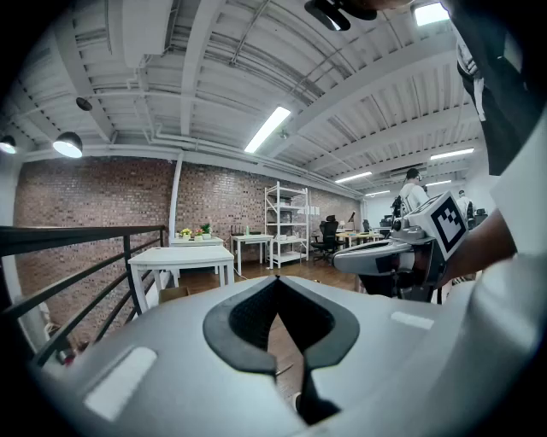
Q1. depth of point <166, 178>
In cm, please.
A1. 210.3

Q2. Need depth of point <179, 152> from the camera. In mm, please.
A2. 2129

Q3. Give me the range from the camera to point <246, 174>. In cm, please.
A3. 311.0

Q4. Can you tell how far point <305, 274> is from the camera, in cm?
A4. 229.3

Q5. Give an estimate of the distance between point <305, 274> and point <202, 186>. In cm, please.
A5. 276.4

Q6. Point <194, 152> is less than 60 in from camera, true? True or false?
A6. false

